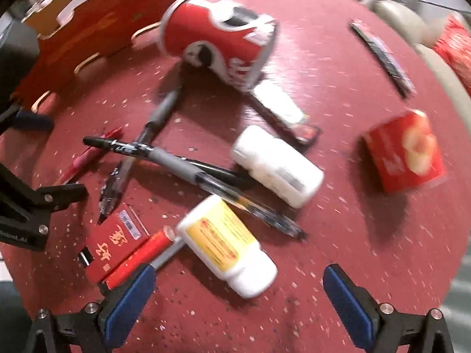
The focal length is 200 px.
Operator: What gripper opening do I need for the yellow-label white bottle?
A: 6.2 centimetres
B: 3.4 centimetres
Robot: B
Operator: What's the distance to the yellow-label white bottle from the camera position?
A: 5.9 centimetres
B: 11.4 centimetres
Robot: B
Operator: From the camera, how far is the toppled red chip can?
A: 20.5 centimetres
B: 2.4 centimetres
C: 10.0 centimetres
D: 4.9 centimetres
Robot: C
